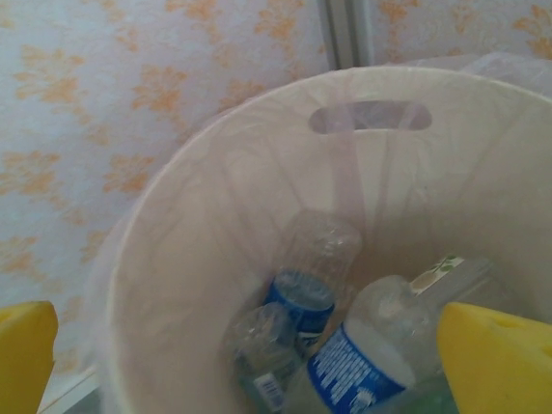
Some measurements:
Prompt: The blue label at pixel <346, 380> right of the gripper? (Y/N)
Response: Y

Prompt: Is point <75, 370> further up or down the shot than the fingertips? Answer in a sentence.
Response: In the shot, point <75, 370> appears further down.

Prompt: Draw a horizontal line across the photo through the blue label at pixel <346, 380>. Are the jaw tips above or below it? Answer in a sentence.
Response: In the photo, the jaw tips are above the blue label at pixel <346, 380>.

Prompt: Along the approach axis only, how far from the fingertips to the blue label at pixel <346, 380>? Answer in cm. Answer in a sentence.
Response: Looking down the gripper's axis, the fingertips are behind the blue label at pixel <346, 380> by 8.5 centimeters.

